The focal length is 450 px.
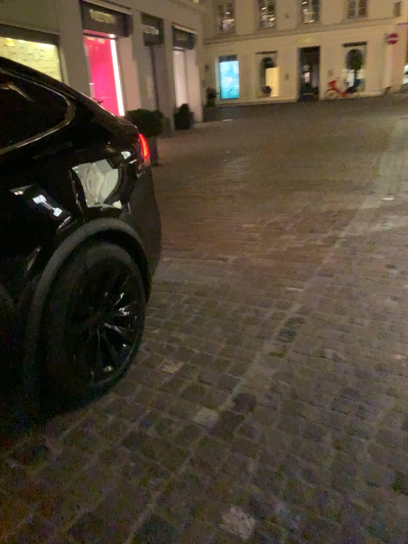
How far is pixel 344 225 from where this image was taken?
427 centimetres

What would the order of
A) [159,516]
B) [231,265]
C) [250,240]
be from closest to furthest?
[159,516] → [231,265] → [250,240]

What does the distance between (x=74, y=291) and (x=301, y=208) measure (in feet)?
11.4

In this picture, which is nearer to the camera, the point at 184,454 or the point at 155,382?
the point at 184,454

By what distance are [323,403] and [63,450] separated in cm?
111

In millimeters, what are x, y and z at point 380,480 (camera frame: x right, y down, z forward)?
(630, 761, 1608)

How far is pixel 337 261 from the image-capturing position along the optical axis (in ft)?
11.4

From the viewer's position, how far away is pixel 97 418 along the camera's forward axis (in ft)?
6.57

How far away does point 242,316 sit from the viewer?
277cm

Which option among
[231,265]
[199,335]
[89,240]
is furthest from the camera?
[231,265]

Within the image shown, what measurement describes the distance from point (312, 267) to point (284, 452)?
185cm

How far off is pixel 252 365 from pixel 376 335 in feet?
2.36

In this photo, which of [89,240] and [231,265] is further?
[231,265]

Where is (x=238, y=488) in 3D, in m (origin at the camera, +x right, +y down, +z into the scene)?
(0.12, 0.79, 1.61)

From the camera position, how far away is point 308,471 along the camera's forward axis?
65.4 inches

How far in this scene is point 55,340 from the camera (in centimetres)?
177

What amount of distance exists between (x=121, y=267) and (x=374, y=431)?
1.30 m

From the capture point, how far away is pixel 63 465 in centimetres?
176

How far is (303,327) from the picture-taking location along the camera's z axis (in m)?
2.61

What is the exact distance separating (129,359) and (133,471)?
0.69 m

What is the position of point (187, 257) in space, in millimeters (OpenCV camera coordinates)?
(-135, -75, 3787)

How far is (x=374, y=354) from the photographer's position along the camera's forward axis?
2305 millimetres

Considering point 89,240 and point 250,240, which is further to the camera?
point 250,240
